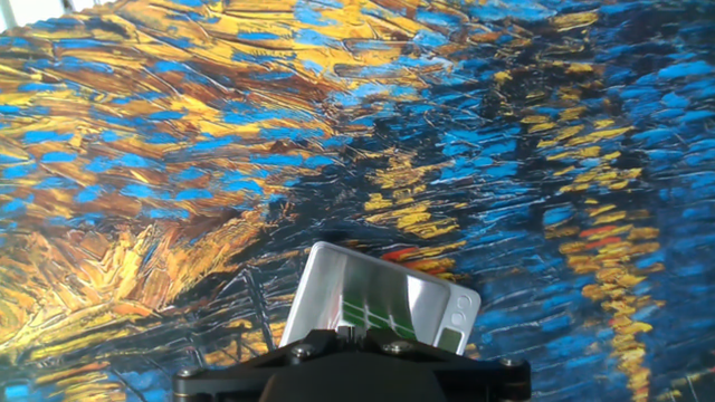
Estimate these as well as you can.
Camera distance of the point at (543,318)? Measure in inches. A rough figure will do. 15 inches from the camera.
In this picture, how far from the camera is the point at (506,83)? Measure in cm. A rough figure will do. Depth: 36 centimetres.
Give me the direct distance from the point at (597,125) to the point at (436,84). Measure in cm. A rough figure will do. I'd say 12 centimetres.
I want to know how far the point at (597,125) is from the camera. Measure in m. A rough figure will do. 0.36 metres.
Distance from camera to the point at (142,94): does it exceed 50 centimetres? No.
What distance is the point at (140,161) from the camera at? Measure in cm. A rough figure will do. Close to 35 centimetres.
